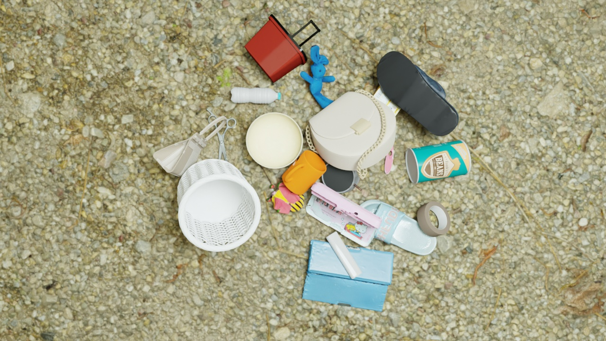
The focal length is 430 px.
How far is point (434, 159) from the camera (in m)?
1.133
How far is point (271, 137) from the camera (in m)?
1.145
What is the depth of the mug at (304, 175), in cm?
114.6
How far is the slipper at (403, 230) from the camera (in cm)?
118.2
